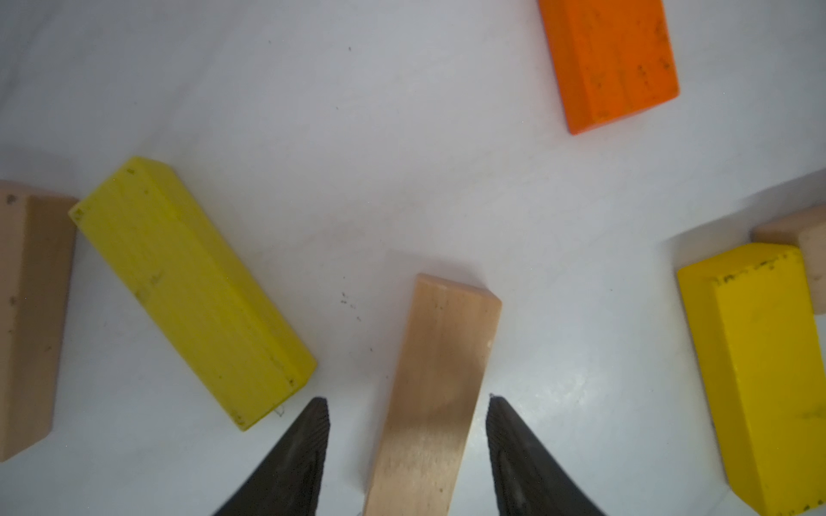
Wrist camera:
the orange block at 609,45 depth along approach from the jaw tips = 4 cm
fingertips to the yellow block at 142,219 = 8 cm to the left, 5 cm up and 2 cm forward
Cam view up-or-down from the gripper axis for the orange block at 609,45 = up
the broad beige block at 454,312 left-right relation to gripper = right
EE-frame vertical error the broad beige block at 454,312 = 3 cm up
the orange block at 609,45 horizontal side vs hand = right
